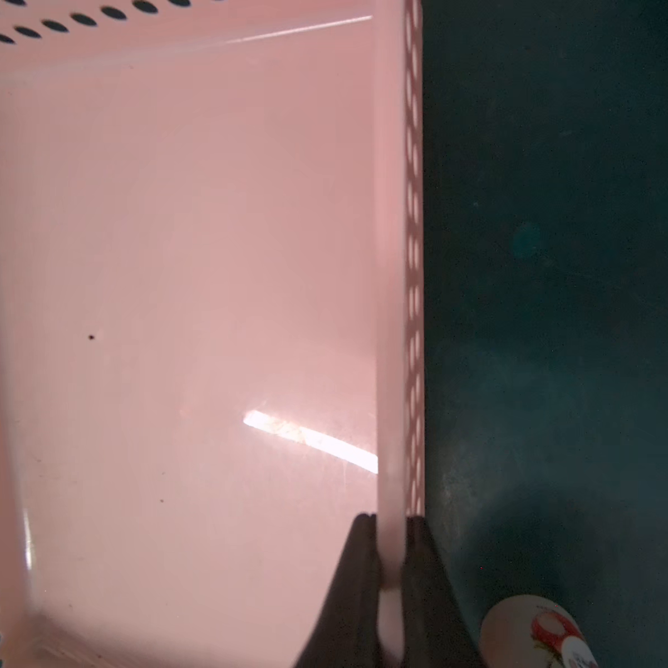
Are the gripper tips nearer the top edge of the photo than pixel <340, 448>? no
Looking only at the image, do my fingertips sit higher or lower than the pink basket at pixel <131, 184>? lower
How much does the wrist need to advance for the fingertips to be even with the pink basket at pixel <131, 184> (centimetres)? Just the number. 11.9
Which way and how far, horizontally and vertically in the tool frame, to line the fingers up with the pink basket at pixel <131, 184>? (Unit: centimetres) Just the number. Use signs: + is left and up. [11.8, 6.5]
